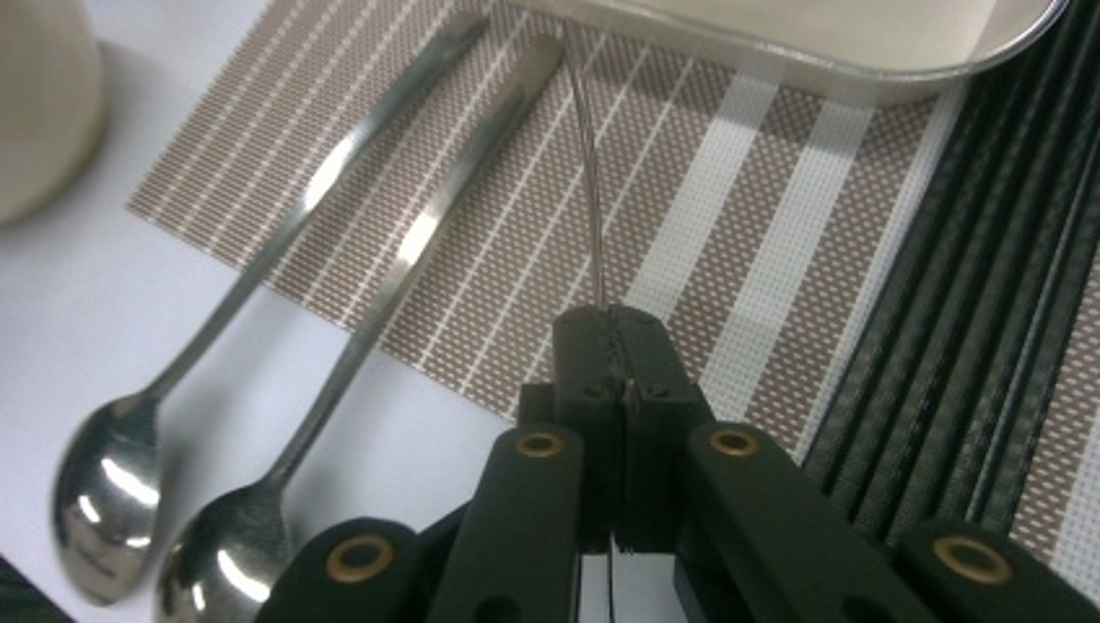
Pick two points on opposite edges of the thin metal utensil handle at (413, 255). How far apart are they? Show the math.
Actual size ~ 13.1 cm
Edge pixels: (268, 479), (553, 39)
Apparent size = sqrt((553 - 268)**2 + (479 - 39)**2) = 524 px
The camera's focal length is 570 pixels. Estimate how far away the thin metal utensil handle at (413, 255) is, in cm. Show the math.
Distance from the camera = focal length * actual size / apparent size = 570 * 13.1 / 524 = 14.2 cm
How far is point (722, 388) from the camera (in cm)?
12.0
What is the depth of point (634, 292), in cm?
13.0
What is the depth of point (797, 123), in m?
0.14
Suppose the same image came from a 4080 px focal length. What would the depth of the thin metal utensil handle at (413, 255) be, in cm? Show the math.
Distance from the camera = focal length * actual size / apparent size = 4080 * 13.1 / 524 = 102.0 cm
